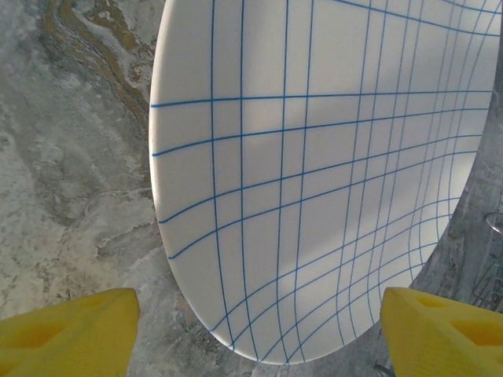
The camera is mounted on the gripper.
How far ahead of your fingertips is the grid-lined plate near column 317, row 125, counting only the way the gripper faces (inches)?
2.7 in
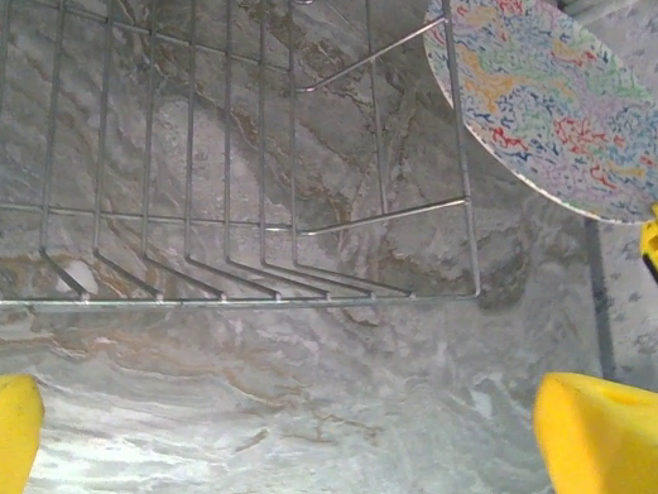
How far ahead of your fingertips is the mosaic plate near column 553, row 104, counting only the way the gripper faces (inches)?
13.5 in
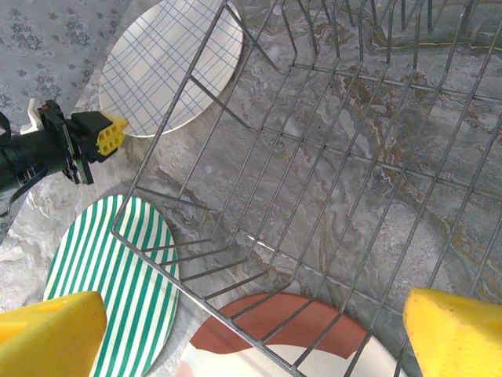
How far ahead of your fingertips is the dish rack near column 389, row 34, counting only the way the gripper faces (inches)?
9.4 in
